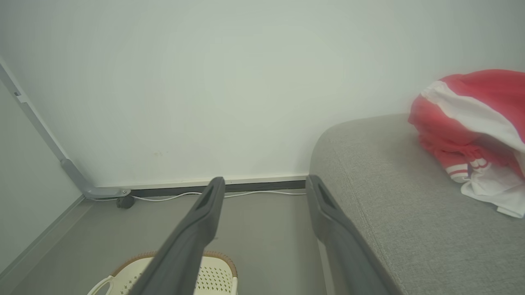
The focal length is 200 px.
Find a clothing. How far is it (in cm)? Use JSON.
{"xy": [471, 106], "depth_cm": 20.6}
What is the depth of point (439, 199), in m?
0.245
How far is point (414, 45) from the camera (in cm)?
53.0
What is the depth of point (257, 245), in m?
0.646
